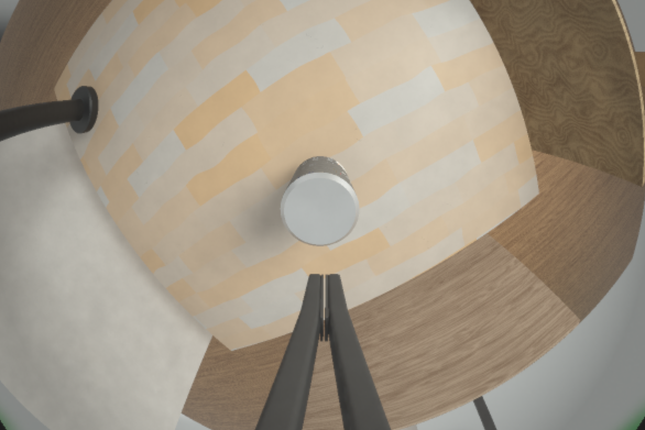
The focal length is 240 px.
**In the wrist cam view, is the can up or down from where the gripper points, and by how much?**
up: 0.8 cm

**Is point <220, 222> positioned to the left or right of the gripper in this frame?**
left

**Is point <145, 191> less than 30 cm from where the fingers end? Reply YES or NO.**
NO

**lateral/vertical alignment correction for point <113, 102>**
left: 35.4 cm; up: 15.2 cm

